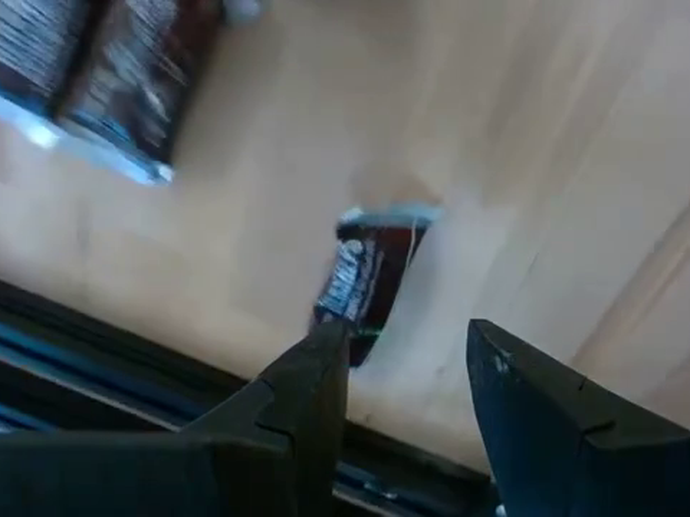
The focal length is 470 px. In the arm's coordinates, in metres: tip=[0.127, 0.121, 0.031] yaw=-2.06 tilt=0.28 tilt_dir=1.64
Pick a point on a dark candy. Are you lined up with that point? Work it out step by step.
Dark candy: pixel (367, 273)
Where the gripper would land: (437, 247)
Error right in the picture ≈ -0.020 m
Error up in the picture ≈ -0.003 m
Picture right, in the arm's axes = (cos(yaw), sin(yaw)) = (cos(-2.06), sin(-2.06)) = (-0.470, -0.883)
Picture up, in the arm's axes = (-sin(yaw), cos(yaw)) = (0.883, -0.470)
Move = error right · picture right + error up · picture up = -0.020 · (-0.470, -0.883) + (-0.003) · (0.883, -0.470) = (0.007, 0.019) m
New position = tip + move = (0.127, 0.121) + (0.007, 0.019) = (0.134, 0.140) m
Distance to move = √(0.007² + 0.019²) = 0.02025 m
Lined up (within 0.02 m)? 0.02025 ≥ 0.02, so no
